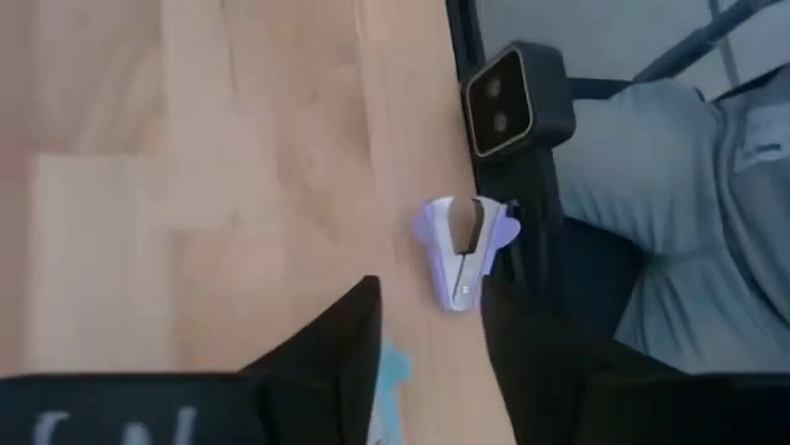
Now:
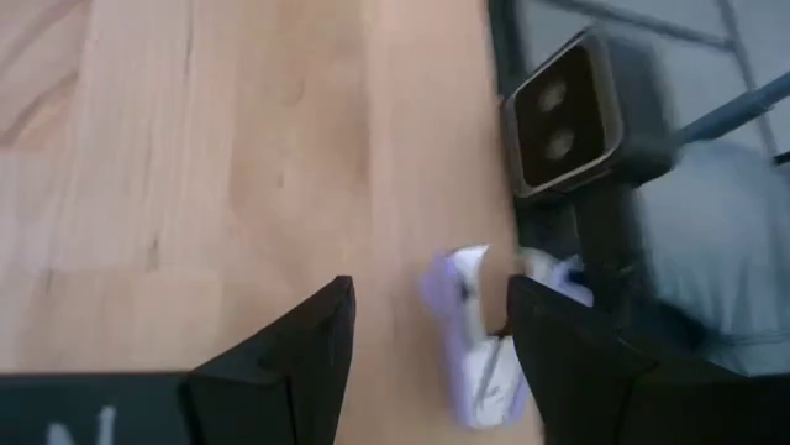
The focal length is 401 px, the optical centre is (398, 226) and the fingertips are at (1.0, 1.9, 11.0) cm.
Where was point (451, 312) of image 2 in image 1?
[433, 240]
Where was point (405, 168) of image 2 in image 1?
[395, 144]
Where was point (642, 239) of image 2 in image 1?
[554, 184]
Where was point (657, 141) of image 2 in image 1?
[560, 120]
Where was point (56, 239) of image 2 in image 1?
[172, 210]
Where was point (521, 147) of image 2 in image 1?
[474, 124]
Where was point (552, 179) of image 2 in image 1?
[493, 147]
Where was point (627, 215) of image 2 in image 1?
[543, 169]
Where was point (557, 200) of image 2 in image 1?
[499, 160]
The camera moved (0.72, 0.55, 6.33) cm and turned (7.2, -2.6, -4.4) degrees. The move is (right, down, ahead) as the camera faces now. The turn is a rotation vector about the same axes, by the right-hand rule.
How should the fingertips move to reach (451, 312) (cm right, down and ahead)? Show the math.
Same point in image 1: (433, 240)
Lens distortion: small
Without the rotation = (433, 240) rotated by (-7.2, 2.6, 4.4) degrees = (449, 295)
Shift in y = 295 - 312 = -17 px
Pixels from centre = 295 - 226 = 69 px
Depth = (focal length * move down - pixels from centre * move ahead) / shift = (401 * 0.55 - 69 * 6.33) / (-17) = (220.55 - 436.77) / (-17) = -216.22 / (-17) = 12.7 cm
Right of the camera = (x - centre x) * depth / focal length = (451 - 398) * 12.7 / 401 = 1.7 cm
Down from the camera = (y - centre y) * depth / focal length = (312 - 226) * 12.7 / 401 = 2.7 cm
From the fingertips = (right, down, depth) - fingertips = (1.7, 2.7, 12.7) - (1.0, 1.9, 11.0) = (0.7, 0.8, 1.7) cm
Between the fingers? maybe
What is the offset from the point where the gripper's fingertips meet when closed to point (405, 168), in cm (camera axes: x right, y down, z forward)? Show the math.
Same point in image 1: (395, 144)
Lens distortion: small
Without the rotation = (395, 144) rotated by (-7.2, 2.6, 4.4) degrees = (417, 196)
Shift in y = 196 - 168 = 28 px
Pixels from centre = 196 - 226 = -30 px
Depth = (focal length * move down - pixels from centre * move ahead) / shift = (401 * 0.55 - (-30) * 6.33) / 28 = (220.55 - (-189.9)) / 28 = 410.45 / 28 = 14.7 cm
Right of the camera = (x - centre x) * depth / focal length = (405 - 398) * 14.7 / 401 = 0.3 cm
Down from the camera = (y - centre y) * depth / focal length = (168 - 226) * 14.7 / 401 = -2.1 cm
From the fingertips = (right, down, depth) - fingertips = (0.3, -2.1, 14.7) - (1.0, 1.9, 11.0) = (-0.7, -4.0, 3.7) cm
Between the fingers? no
